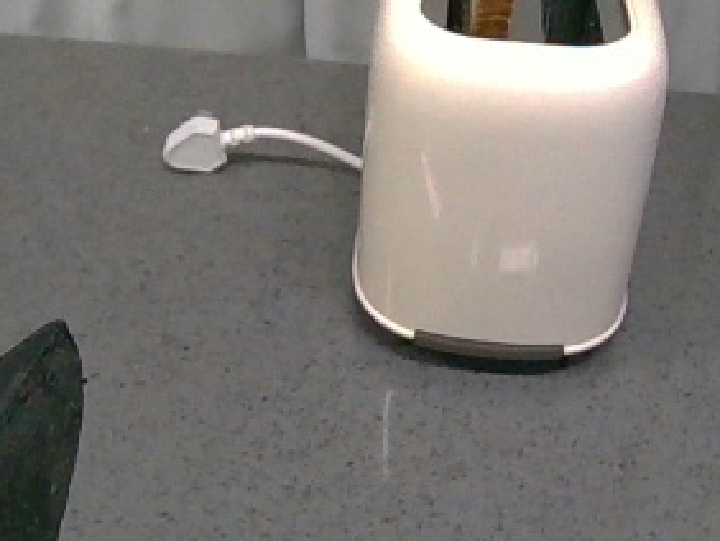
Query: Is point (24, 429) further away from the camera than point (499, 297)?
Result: No
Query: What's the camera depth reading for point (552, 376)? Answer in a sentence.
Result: The camera is 49.0 cm from point (552, 376).
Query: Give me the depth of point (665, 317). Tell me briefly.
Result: Maybe 52.4 cm.
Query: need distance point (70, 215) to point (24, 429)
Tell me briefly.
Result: 51.5 cm
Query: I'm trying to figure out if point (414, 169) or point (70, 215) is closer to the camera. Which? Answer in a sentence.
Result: I'd say point (414, 169).
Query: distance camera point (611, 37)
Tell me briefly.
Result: Close to 42.7 cm.
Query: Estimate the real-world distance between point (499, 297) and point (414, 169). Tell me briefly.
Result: About 7.3 cm, straight-line.
